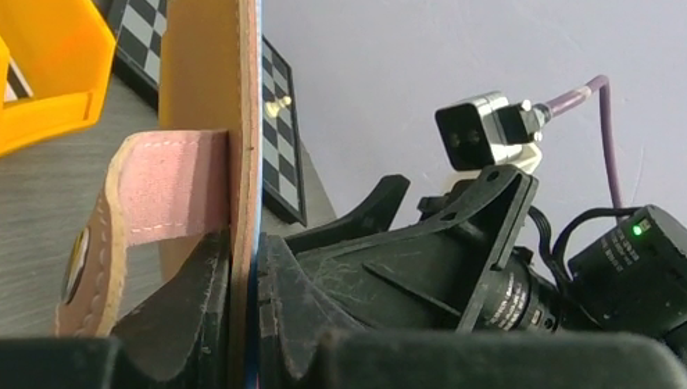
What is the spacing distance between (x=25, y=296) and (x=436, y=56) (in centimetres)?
63.5

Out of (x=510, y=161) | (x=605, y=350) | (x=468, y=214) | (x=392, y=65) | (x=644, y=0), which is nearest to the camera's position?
(x=605, y=350)

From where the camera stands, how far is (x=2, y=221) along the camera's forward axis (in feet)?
1.127

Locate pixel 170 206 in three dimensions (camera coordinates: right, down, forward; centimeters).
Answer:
(-3.2, 0.2, 10.8)

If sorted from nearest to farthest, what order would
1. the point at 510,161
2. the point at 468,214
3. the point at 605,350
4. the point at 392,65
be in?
1. the point at 605,350
2. the point at 468,214
3. the point at 510,161
4. the point at 392,65

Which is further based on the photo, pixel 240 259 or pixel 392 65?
pixel 392 65

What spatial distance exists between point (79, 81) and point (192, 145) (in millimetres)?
336

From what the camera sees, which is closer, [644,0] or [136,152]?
[136,152]

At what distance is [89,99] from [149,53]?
162mm

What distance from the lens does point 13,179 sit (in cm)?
36.3

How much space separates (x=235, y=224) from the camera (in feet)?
0.381

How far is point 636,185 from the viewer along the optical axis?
2.513ft

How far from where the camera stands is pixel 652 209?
342 millimetres

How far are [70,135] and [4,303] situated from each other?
0.153 meters

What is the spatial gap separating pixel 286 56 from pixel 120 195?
831 mm

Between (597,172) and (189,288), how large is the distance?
29.54 inches

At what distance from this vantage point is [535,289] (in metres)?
0.339

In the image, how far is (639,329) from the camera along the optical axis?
0.338 metres

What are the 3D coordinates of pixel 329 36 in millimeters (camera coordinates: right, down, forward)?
(-23, -231, 877)

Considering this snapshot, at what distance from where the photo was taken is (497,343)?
0.037 metres

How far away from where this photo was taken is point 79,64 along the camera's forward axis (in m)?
0.395

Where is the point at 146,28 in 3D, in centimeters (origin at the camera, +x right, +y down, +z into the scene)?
(-19.3, -16.3, 56.0)

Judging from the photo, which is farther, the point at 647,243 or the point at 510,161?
the point at 510,161
